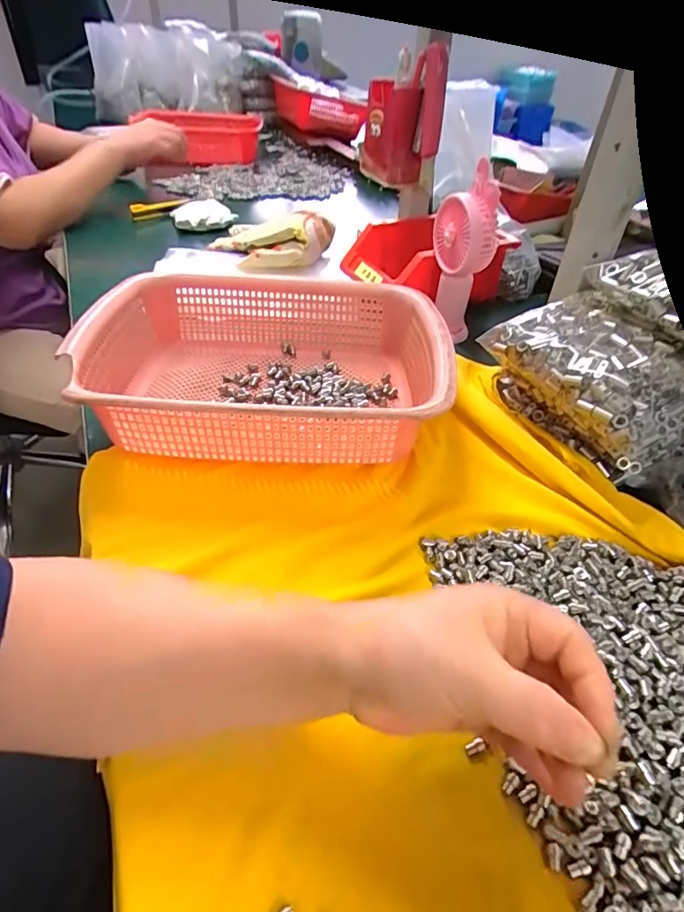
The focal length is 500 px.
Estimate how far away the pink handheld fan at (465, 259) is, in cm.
52.7
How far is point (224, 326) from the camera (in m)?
0.399
